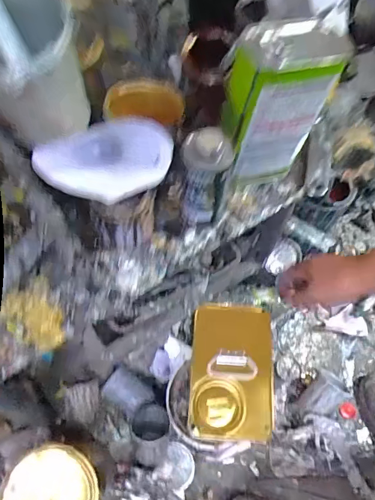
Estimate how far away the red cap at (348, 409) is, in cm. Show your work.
Endpoints: (339, 410), (356, 410)
Actual size ≈ 4.1 cm
Size in pixels = 356 - 339 = 17 px
Focal length ≈ 390 px
Depth = focal length · actual size / size in pixels = 390 · 4.1 / 17 = 94.1 cm
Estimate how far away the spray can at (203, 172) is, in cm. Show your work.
Endpoints: (204, 127), (208, 222)
Actual size ≈ 10.6 cm
Size in pixels = √((208 - 204)² + (222 - 127)²) = 95 px
Depth = focal length · actual size / size in pixels = 390 · 10.6 / 95 = 43.5 cm
